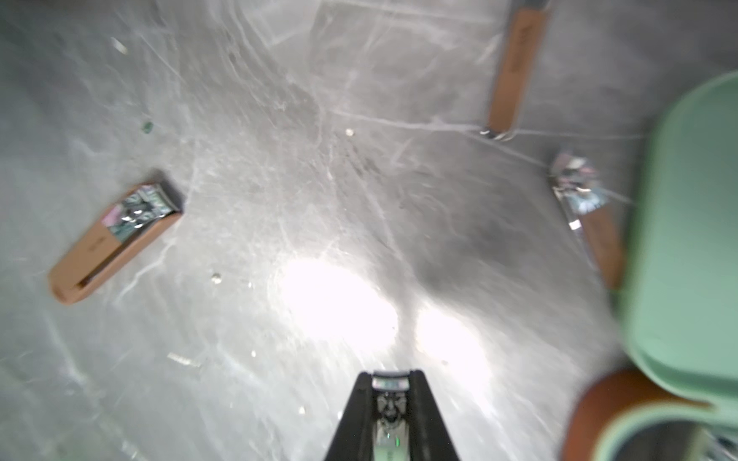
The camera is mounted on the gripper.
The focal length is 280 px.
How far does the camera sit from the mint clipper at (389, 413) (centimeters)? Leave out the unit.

8.7

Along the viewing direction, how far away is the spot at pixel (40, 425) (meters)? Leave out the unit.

0.181

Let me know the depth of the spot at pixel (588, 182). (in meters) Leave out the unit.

0.108

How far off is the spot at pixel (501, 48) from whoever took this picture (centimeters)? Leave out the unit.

10.3

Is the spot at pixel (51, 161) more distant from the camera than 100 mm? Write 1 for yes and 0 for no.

1

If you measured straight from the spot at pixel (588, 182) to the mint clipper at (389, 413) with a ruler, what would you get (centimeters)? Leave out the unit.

10.7

